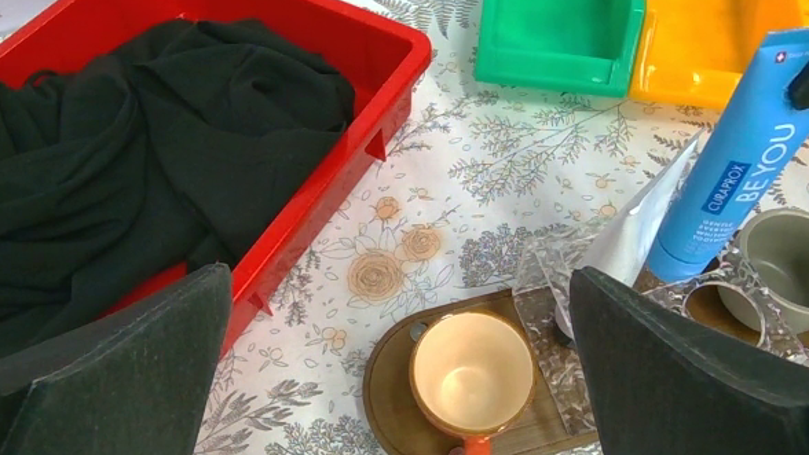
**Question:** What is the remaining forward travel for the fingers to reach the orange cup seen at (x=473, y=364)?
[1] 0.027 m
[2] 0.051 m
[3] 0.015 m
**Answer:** 2

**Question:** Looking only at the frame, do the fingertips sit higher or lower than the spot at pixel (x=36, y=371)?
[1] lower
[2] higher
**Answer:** 2

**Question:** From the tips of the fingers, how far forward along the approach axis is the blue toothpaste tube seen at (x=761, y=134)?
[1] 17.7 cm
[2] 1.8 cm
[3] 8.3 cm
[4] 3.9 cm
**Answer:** 3

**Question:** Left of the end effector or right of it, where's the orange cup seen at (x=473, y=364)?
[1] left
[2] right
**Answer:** 2

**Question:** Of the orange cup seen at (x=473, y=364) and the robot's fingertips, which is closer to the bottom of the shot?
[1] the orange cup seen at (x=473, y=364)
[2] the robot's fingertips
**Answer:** 1

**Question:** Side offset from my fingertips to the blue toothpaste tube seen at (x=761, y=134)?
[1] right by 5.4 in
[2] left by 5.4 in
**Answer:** 1

